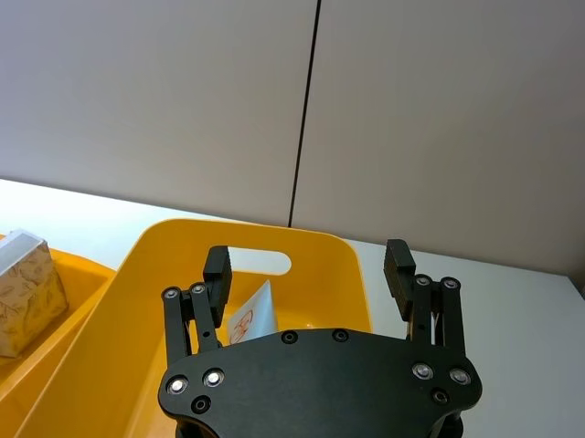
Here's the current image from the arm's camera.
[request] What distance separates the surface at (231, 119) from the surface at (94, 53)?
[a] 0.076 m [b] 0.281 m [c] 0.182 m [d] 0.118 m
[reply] c
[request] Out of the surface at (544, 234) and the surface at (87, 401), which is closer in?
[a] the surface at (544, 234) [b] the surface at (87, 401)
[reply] b
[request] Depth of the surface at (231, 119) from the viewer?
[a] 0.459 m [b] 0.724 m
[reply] a
